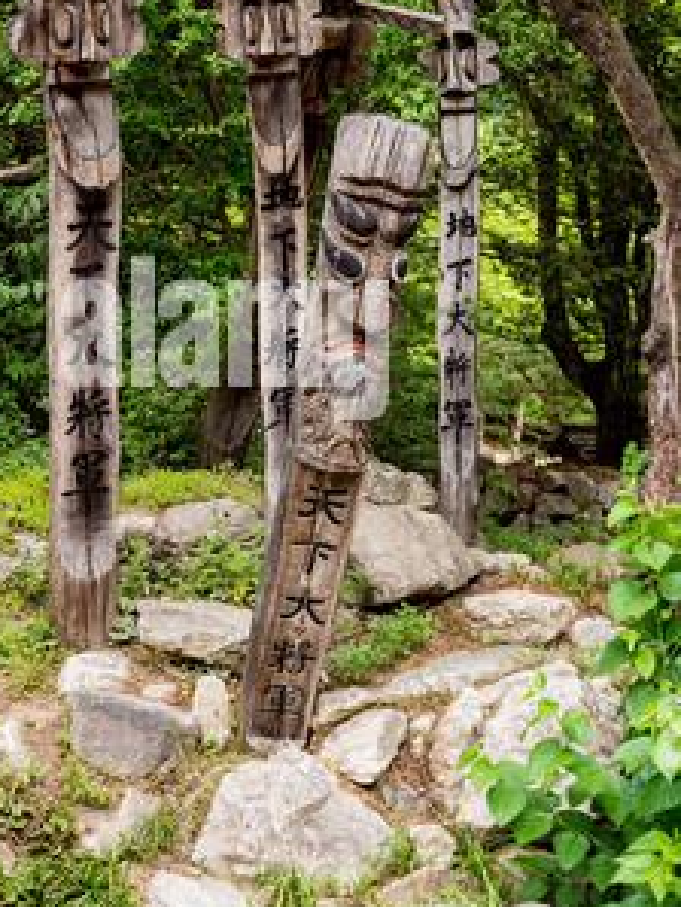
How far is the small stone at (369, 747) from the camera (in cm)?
509.4
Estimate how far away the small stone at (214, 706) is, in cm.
519.7
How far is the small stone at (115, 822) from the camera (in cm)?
459.0
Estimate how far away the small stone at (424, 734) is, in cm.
519.9
